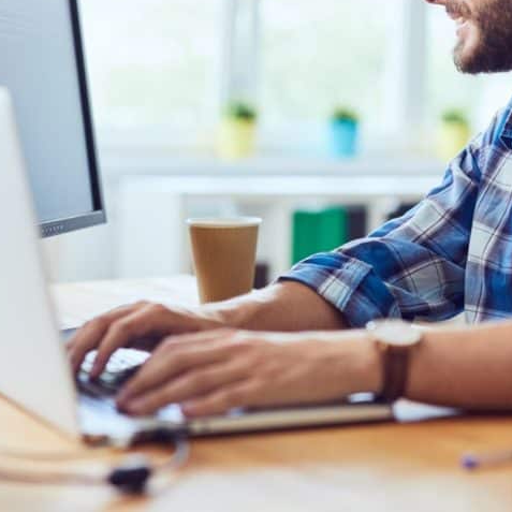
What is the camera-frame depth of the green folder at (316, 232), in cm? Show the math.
Edge pixels: (297, 210), (297, 262)
Physical size parallel to the image plane ≈ 16.1 cm
Apparent size = 262 - 210 = 52 px
Focal length ≈ 1120 px
Depth = focal length · physical size / apparent size = 1120 · 16.1 / 52 = 346.8 cm
